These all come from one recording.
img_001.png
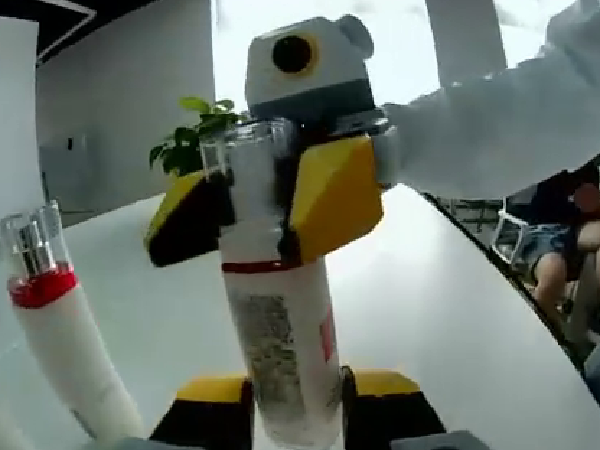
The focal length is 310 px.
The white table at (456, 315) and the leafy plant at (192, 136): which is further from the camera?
the leafy plant
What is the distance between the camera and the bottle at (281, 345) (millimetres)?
~81 mm
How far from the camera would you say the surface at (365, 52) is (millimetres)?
~173 mm
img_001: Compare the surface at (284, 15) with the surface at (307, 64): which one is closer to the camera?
the surface at (307, 64)
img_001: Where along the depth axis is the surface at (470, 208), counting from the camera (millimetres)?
~1961 mm
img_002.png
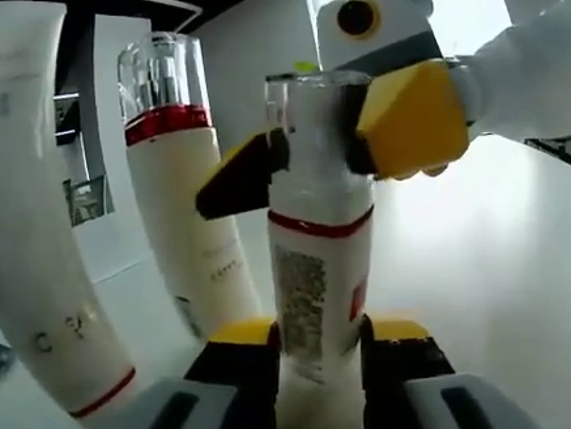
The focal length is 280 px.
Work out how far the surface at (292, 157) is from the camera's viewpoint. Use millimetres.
~69 mm
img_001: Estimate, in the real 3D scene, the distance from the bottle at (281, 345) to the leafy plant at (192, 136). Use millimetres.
~847 mm
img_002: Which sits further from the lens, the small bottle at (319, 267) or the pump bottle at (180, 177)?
the pump bottle
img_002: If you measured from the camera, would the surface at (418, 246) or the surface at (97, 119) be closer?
the surface at (418, 246)
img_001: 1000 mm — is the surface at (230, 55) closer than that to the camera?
nope
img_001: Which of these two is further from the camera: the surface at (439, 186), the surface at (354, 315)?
the surface at (354, 315)
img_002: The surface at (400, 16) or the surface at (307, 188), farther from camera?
the surface at (400, 16)
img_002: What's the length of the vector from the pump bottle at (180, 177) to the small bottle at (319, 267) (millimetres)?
~71 mm
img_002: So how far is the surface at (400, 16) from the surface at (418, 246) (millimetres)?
~174 mm
